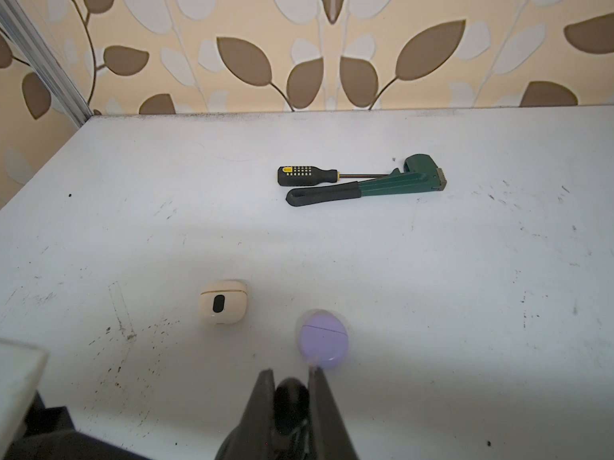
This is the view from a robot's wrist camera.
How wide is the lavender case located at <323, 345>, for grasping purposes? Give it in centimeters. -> 4.8 centimeters.
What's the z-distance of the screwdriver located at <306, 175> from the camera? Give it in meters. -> 0.397 meters.
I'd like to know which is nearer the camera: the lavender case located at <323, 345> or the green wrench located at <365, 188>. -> The lavender case.
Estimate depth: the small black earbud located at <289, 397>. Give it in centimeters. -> 8.8 centimeters.
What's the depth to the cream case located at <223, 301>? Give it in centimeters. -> 29.2 centimeters.
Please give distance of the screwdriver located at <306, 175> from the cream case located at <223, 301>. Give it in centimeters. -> 20.6 centimeters.
